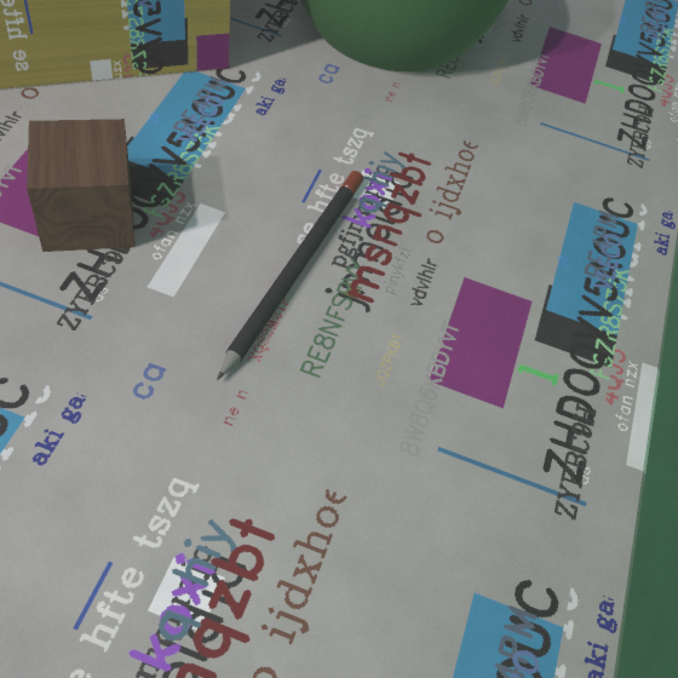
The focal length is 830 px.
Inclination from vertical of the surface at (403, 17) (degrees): 5
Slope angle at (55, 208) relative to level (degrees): 90
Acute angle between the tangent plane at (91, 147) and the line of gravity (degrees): 90
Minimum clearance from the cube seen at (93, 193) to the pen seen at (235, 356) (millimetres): 66
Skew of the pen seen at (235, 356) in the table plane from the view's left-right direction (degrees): 64
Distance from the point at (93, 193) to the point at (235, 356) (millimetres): 92
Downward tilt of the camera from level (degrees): 55
